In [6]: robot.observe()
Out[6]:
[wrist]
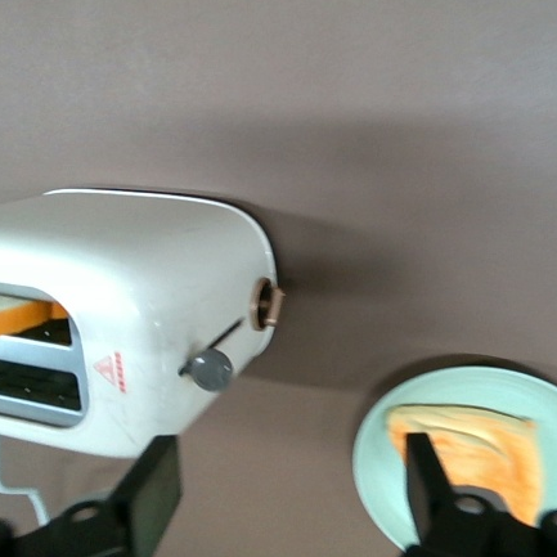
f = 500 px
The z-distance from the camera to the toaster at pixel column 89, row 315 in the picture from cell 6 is 0.253 metres.
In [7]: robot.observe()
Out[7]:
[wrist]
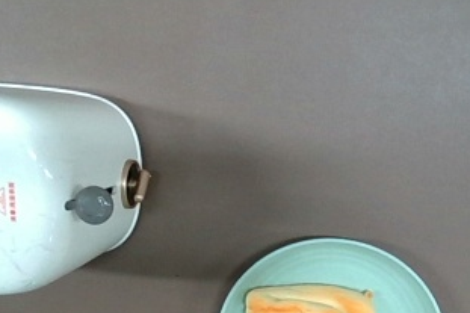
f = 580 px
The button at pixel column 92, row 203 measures 0.024 metres across.
